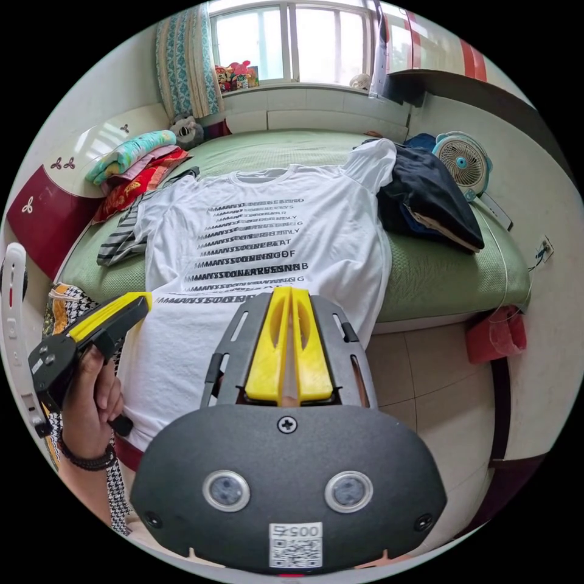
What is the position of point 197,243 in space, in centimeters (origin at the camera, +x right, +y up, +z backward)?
(-22.3, 12.2, -34.7)

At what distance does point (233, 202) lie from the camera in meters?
0.41

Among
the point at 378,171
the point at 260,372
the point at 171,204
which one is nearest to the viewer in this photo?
the point at 260,372

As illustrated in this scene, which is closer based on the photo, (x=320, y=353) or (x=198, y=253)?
(x=320, y=353)

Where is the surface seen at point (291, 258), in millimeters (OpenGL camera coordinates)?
(-4, 67, -302)

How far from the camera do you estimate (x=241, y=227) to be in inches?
13.66

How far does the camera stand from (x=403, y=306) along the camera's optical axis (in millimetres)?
304

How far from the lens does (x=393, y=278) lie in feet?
0.96

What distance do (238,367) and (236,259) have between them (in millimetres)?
279

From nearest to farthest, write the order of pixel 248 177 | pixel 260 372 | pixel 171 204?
pixel 260 372 → pixel 171 204 → pixel 248 177

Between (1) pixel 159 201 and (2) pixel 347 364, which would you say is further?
(1) pixel 159 201

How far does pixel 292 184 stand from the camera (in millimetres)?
437

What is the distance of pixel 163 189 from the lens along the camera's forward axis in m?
0.42

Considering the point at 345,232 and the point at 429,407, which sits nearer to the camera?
the point at 345,232

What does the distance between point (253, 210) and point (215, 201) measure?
14.3cm

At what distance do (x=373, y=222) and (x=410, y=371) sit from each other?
67.9 cm

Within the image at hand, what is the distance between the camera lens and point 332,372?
2.61 inches

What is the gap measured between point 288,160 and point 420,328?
3.055 ft

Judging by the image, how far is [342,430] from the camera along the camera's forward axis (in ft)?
0.14

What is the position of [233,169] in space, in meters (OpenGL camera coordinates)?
(-0.230, 0.486, -0.526)

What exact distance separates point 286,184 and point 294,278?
338 mm

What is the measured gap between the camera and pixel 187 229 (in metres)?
0.37

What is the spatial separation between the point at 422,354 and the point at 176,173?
1.57 meters
